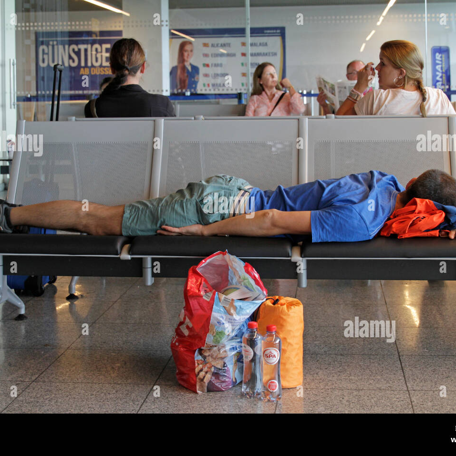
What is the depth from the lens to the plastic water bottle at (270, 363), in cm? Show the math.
Opposite edges: (271, 324), (271, 401)
Actual size across the view ~ 30.1 cm
Apparent size = 401 - 324 = 77 px
Focal length ~ 630 px
Depth = focal length * actual size / apparent size = 630 * 30.1 / 77 = 246.3 cm
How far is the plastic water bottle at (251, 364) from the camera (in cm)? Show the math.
Opposite edges: (251, 320), (251, 397)
Actual size across the view ~ 30.9 cm
Apparent size = 397 - 320 = 77 px
Depth = focal length * actual size / apparent size = 630 * 30.9 / 77 = 252.8 cm
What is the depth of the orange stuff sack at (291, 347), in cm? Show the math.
Opposite edges: (281, 296), (281, 387)
Actual size across the view ~ 38.0 cm
Apparent size = 387 - 296 = 91 px
Depth = focal length * actual size / apparent size = 630 * 38.0 / 91 = 263.1 cm
